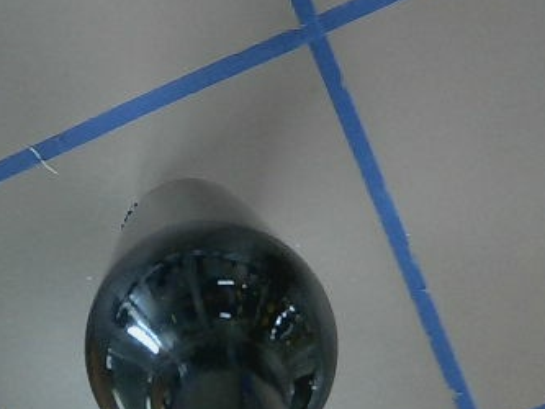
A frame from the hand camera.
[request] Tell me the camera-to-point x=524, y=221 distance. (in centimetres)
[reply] 41.9 centimeters
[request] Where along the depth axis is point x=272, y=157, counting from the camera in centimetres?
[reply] 40.1 centimeters
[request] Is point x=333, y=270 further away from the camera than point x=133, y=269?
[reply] yes
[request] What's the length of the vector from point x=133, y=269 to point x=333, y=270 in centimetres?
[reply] 21.6 centimeters
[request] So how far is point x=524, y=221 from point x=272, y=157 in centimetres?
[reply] 13.7 centimeters
